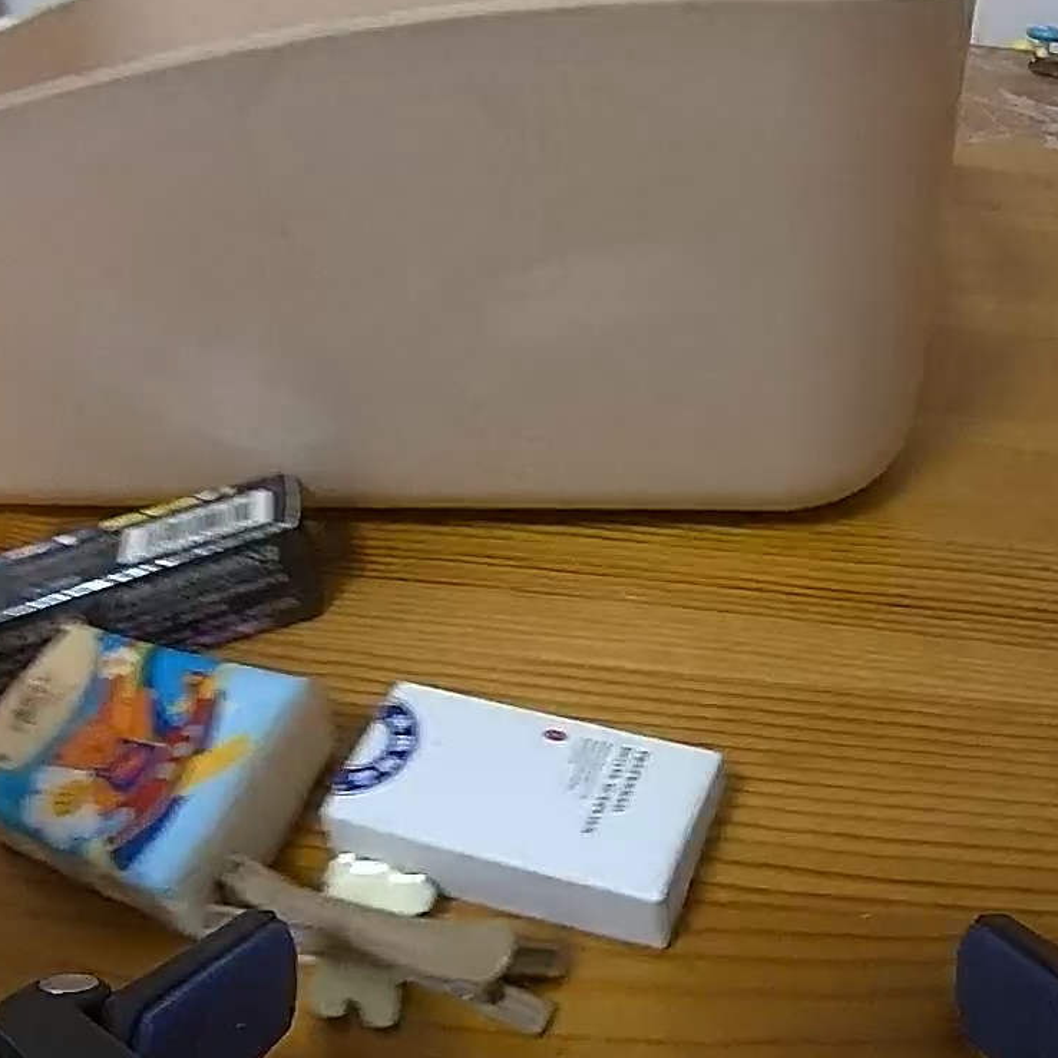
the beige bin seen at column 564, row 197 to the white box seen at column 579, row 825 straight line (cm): 10.5
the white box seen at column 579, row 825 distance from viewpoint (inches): 6.6
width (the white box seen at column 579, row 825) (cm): 3.4
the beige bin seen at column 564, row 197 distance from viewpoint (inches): 6.7
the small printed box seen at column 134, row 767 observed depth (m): 0.172
